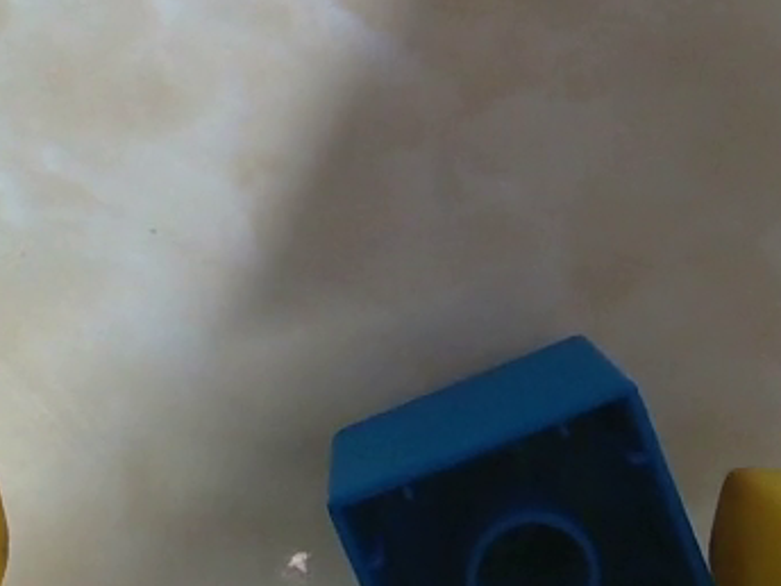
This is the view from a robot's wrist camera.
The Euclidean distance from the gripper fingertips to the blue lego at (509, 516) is 17 millimetres.
